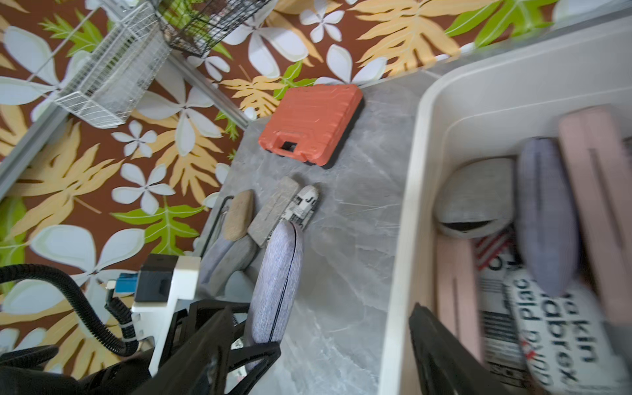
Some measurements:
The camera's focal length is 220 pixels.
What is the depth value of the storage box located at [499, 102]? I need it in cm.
The depth is 22.2 centimetres.
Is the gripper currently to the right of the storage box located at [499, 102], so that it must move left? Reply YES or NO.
NO
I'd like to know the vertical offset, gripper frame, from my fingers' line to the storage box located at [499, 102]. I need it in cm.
Estimate: 6.8 centimetres up.
